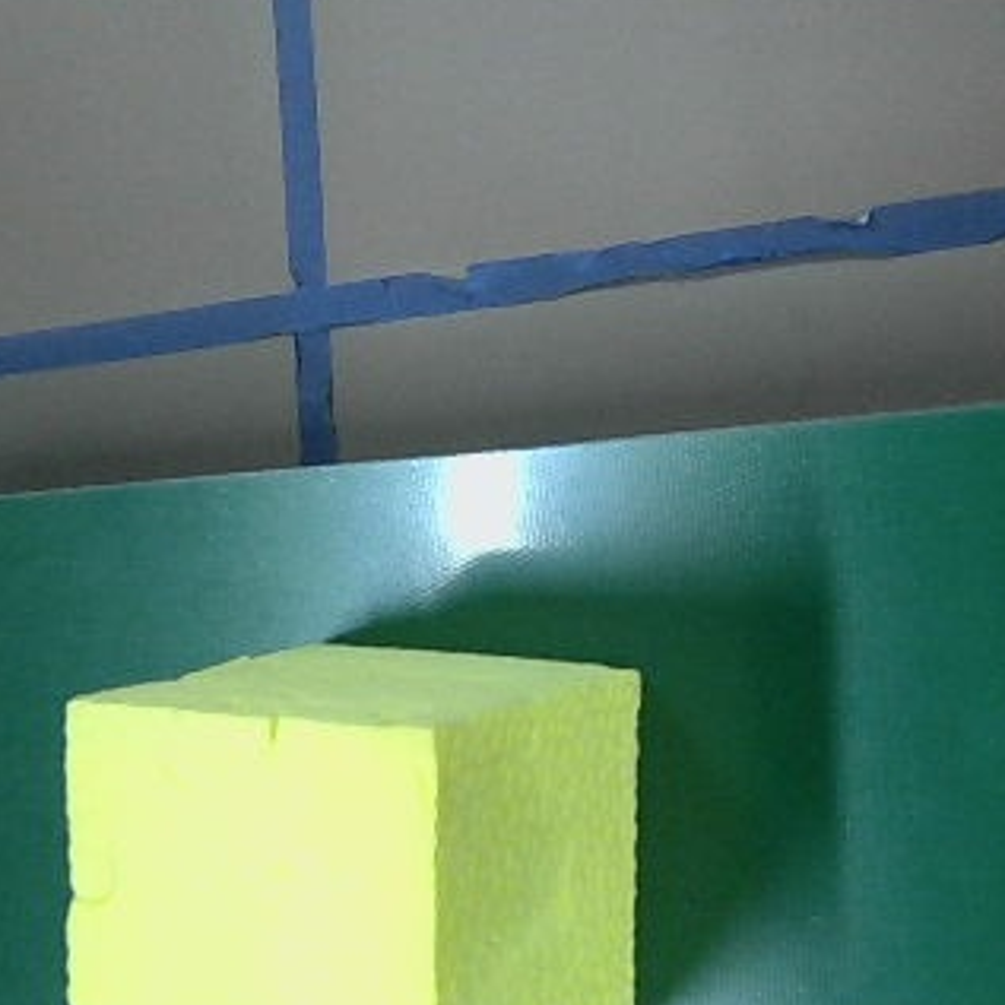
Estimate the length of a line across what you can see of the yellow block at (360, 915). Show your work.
True span: about 8.4 cm
Edge pixels: (70, 910), (631, 921)
Span in the image = sqrt((631 - 70)^2 + (921 - 910)^2) = 561 px
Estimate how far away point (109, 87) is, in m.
0.357
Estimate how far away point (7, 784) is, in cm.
28.7
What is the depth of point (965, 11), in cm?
27.6
